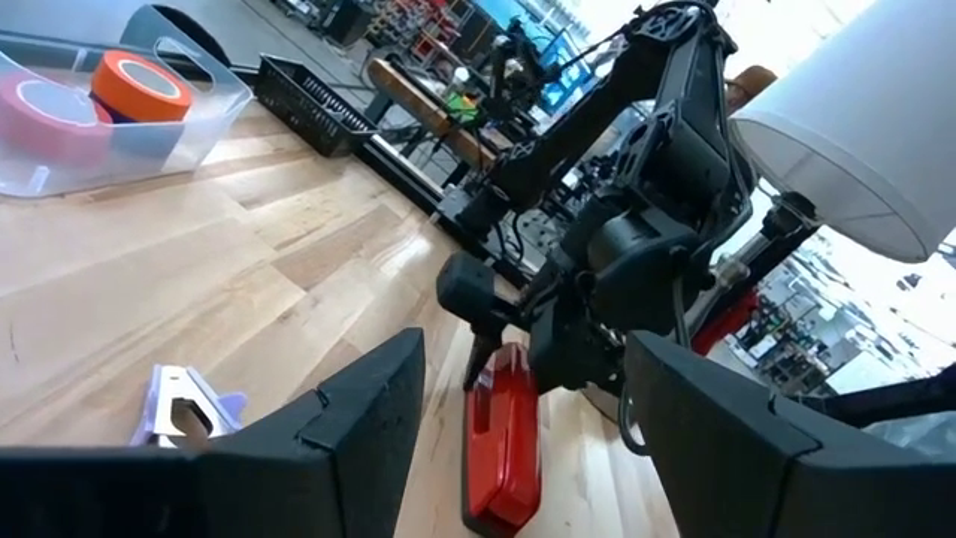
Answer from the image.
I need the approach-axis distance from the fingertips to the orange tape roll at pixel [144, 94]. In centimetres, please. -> 28.2cm.
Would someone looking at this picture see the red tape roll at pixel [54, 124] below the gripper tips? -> No.
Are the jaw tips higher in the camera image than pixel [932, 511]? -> Yes.
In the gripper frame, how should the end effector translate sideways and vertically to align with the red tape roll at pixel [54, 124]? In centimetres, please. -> To line the gripper up with the red tape roll at pixel [54, 124] in its own frame, it should move 24.7cm left and 4.2cm up.
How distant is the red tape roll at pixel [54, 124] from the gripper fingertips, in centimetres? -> Around 30.8cm to the red tape roll at pixel [54, 124].
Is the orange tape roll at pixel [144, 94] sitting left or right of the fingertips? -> Should be left.
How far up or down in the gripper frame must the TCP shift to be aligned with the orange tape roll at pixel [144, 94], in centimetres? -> 5.9cm up relative to the gripper axis.
